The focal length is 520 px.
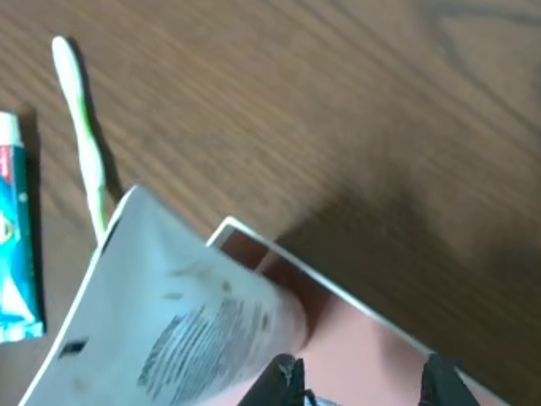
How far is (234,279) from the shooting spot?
0.566 ft

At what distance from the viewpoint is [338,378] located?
0.299m

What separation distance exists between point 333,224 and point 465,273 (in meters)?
0.086

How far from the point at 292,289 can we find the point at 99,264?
0.687 ft

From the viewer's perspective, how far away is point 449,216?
304 mm

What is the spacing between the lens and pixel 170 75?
14.39 inches

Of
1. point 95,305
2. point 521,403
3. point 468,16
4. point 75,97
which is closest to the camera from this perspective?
point 95,305

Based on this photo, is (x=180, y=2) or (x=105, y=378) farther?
(x=180, y=2)

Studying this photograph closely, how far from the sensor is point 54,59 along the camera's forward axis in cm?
38.7

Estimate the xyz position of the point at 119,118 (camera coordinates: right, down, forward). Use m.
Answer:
(-0.099, -0.057, 0.367)

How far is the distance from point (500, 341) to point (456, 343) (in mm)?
26

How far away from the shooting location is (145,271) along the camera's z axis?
0.129m

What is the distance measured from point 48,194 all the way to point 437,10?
28.5 cm

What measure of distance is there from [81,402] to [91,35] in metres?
0.315

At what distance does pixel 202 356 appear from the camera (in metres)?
0.166

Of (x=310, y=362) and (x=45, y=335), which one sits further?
(x=45, y=335)

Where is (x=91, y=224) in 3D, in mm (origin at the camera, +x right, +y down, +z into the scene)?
(-113, 14, 356)

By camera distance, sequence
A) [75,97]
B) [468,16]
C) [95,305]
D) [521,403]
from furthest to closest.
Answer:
[75,97] → [468,16] → [521,403] → [95,305]

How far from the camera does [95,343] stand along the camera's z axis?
0.125 m

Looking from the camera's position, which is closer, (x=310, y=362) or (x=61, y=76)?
(x=310, y=362)

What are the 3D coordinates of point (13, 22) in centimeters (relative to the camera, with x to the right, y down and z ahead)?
(-18.0, -12.8, 40.1)

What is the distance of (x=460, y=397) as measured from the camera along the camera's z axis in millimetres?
74

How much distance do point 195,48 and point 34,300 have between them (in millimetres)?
192
